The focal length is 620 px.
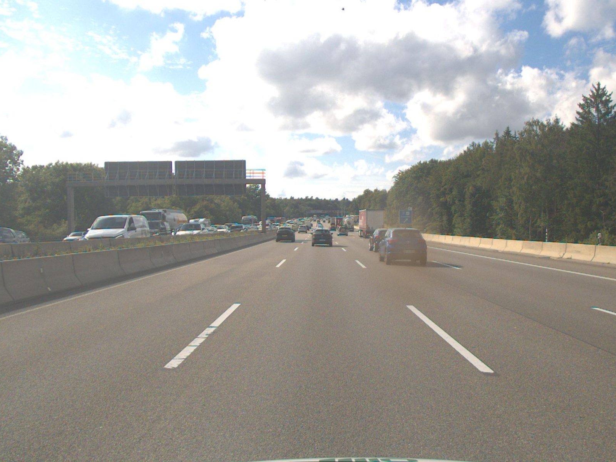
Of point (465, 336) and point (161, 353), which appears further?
point (465, 336)

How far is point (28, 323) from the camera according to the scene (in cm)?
1006

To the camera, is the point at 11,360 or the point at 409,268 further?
the point at 409,268

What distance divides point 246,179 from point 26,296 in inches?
2615

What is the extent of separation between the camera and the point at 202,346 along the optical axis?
8176mm

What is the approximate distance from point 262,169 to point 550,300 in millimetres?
66537

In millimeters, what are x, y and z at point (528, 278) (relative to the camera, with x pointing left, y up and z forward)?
(-6906, -1416, 19175)

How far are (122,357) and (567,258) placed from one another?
2790 centimetres

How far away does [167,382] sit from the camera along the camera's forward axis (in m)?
6.23

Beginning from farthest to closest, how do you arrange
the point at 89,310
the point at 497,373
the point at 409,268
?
the point at 409,268 → the point at 89,310 → the point at 497,373

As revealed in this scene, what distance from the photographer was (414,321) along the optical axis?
407 inches

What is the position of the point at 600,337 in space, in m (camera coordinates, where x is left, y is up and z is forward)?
(-4.20, -1.46, 8.76)

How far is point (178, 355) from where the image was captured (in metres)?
7.65

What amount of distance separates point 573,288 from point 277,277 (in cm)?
858

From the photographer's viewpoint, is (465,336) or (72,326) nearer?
(465,336)

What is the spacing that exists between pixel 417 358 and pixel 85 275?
11352 millimetres

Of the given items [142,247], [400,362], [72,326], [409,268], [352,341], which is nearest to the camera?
[400,362]

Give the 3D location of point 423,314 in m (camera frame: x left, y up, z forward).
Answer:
(-2.09, -1.44, 11.16)

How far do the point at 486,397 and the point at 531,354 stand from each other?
213 centimetres

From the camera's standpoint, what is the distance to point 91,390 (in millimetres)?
5944

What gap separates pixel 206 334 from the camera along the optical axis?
29.7 feet

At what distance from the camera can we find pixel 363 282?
17640mm

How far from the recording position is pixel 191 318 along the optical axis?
10592mm
